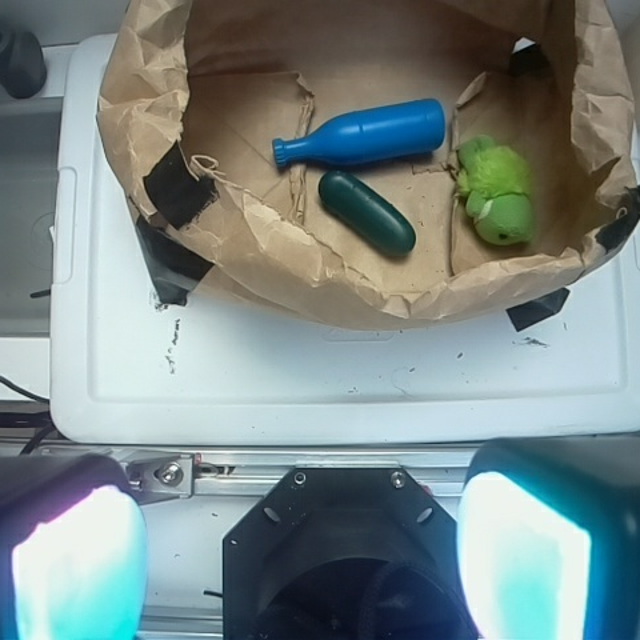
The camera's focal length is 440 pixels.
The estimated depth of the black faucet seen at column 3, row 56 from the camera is 29.1cm.
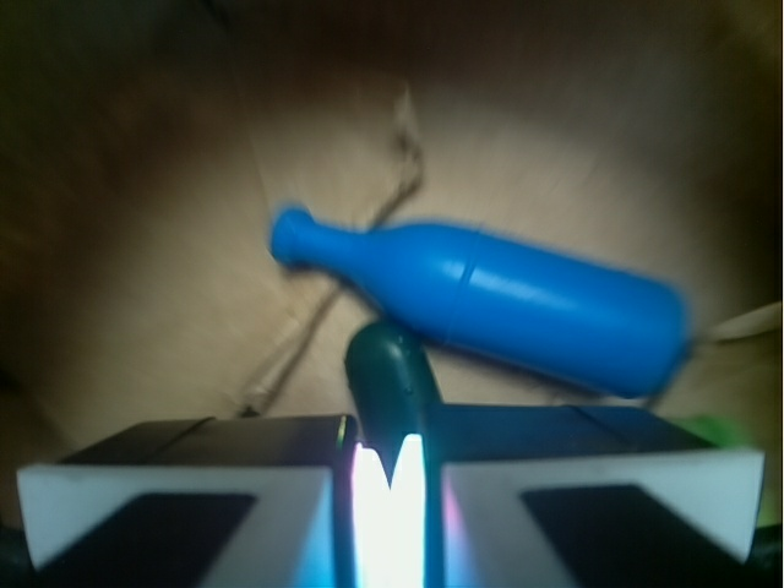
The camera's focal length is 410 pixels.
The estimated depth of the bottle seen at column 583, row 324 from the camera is 9.8cm.
